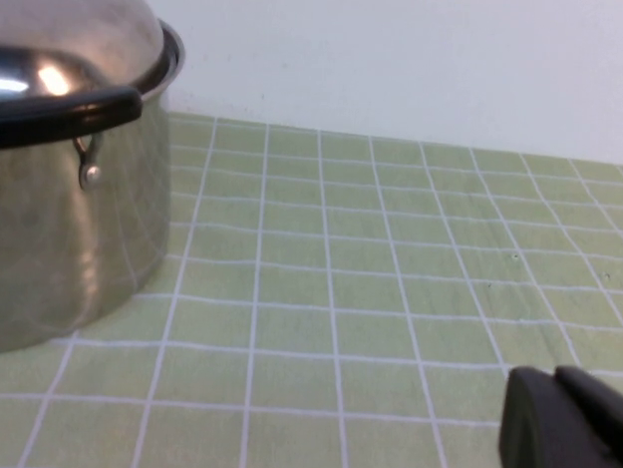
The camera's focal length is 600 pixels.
does the point at (137, 364) sit further than 50 centimeters away from the lens
Return JSON.
Answer: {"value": false}
How far from the camera would you say the point at (366, 280) is? Answer in cm. Return JSON.
Answer: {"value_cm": 40.2}
Compare the depth of the point at (476, 437) and the point at (50, 161). Which is farther? Return JSON.
Answer: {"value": "point at (476, 437)"}
How much is the distance from the point at (476, 437) to the point at (366, 280)? Answer in cm. Return JSON.
Answer: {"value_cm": 12.6}
What's the camera-distance offset of the point at (264, 227) beyond the point at (154, 307)? Answer in cm. Return JSON.
Answer: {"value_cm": 8.2}
